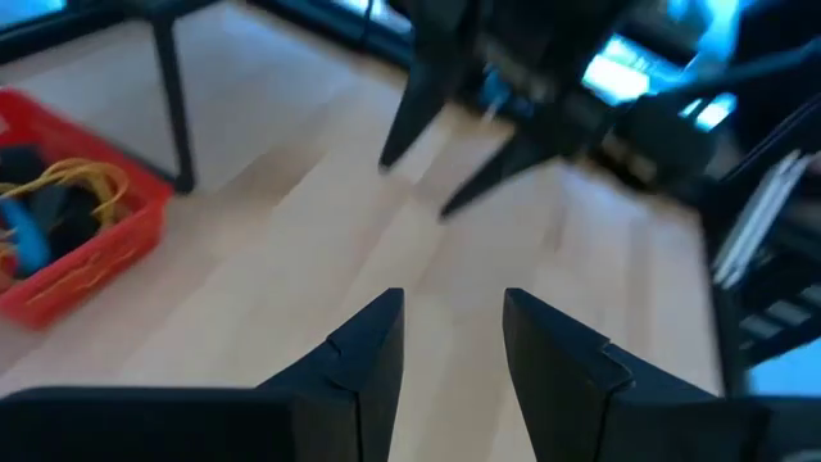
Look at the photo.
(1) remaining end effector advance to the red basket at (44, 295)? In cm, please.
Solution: 10.9 centimeters
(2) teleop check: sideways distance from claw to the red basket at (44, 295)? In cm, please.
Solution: left 22.0 centimeters
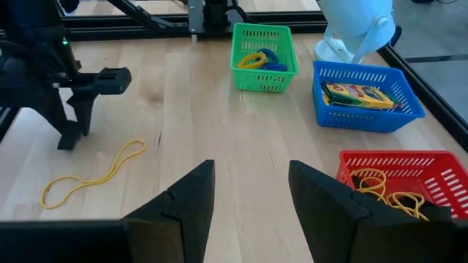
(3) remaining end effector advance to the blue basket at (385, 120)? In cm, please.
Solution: 25.1 centimeters
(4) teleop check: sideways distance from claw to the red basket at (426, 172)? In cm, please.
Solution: right 25.7 centimeters
